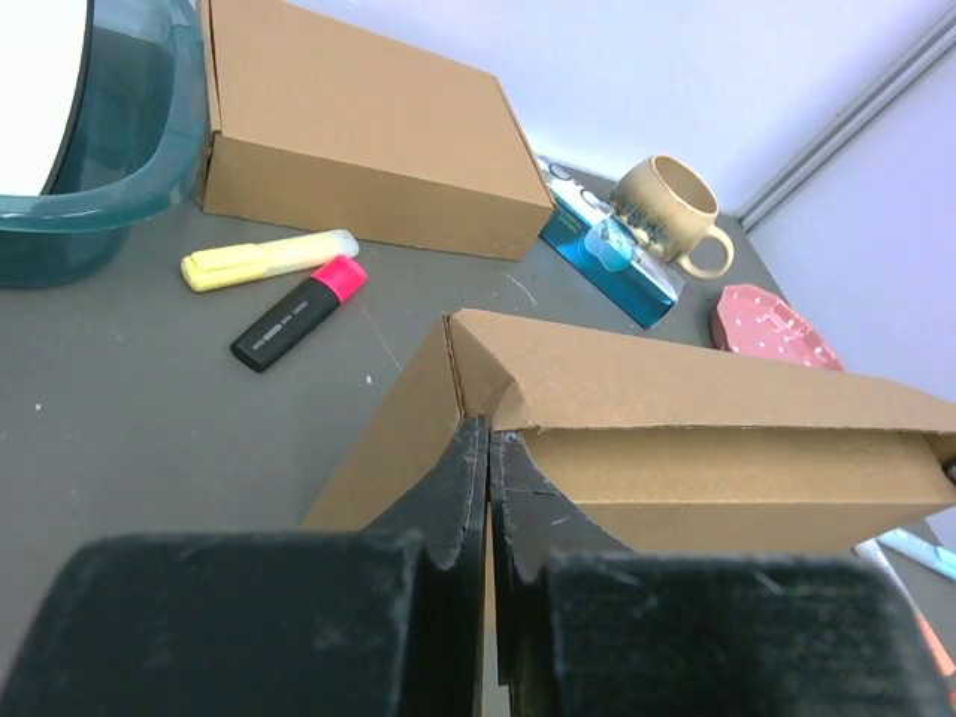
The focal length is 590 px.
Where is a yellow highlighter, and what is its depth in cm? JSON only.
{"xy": [220, 268], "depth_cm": 34.5}
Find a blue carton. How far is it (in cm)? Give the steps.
Location: (586, 232)
Edge pixels: (574, 266), (616, 220)
Size in pixels = √((616 - 574)² + (266 - 220)²) = 62 px
Real size ≈ 5.8 cm
Depth = focal length × real size / size in pixels = 590 × 5.8 / 62 = 55.2 cm
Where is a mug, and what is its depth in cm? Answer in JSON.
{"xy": [662, 200], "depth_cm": 54.1}
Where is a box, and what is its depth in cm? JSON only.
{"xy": [347, 127], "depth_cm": 40.2}
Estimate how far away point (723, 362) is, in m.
0.214
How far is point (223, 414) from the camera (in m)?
0.312
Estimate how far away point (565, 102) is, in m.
0.633
